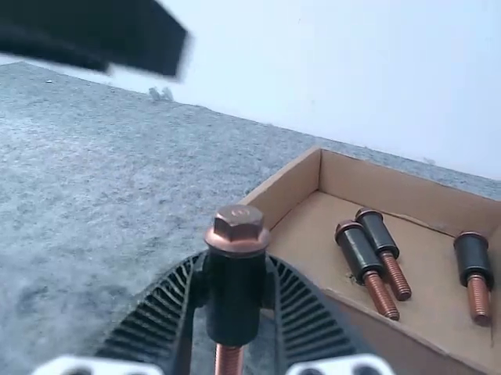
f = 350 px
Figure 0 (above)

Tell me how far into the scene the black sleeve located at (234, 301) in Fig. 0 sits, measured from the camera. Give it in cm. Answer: 11.3 cm.
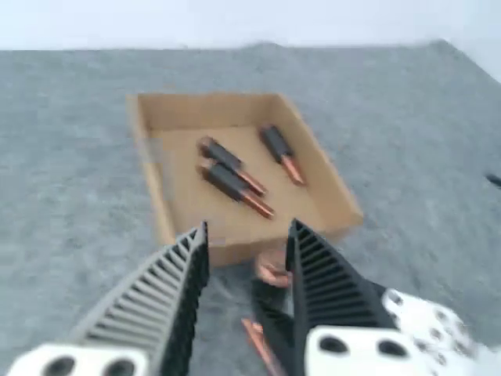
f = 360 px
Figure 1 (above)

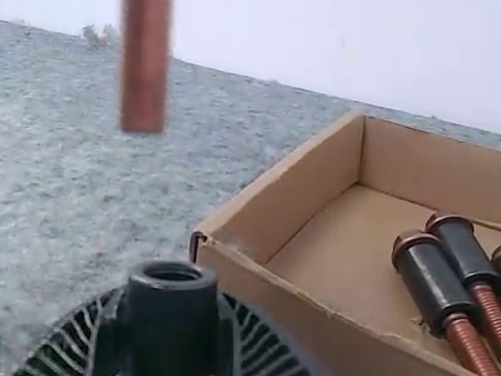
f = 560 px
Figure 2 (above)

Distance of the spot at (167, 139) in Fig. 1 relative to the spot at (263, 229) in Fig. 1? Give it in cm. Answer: 13.2 cm.
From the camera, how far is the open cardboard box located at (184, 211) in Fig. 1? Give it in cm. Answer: 29.2 cm.
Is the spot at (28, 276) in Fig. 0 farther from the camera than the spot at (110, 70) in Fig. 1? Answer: Nope.
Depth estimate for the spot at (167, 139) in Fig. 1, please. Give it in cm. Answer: 34.4 cm.
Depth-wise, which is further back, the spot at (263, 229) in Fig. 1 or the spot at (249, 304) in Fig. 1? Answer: The spot at (263, 229) in Fig. 1.
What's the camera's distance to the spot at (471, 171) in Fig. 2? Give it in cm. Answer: 29.0 cm.
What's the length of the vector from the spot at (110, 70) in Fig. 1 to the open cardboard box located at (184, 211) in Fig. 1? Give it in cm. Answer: 22.2 cm.
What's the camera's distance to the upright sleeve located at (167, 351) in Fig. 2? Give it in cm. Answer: 11.7 cm.
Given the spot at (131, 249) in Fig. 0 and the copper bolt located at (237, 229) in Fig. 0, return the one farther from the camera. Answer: The spot at (131, 249) in Fig. 0.
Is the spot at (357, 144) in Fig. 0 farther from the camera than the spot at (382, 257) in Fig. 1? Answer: Yep.
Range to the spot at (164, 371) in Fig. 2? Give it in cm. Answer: 11.8 cm.
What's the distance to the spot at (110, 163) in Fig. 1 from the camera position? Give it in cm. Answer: 31.0 cm.
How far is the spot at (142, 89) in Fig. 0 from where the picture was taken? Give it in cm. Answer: 61.8 cm.
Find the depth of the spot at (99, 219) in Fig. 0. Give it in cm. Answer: 30.5 cm.
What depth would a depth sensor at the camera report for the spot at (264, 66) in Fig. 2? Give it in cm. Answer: 46.5 cm.
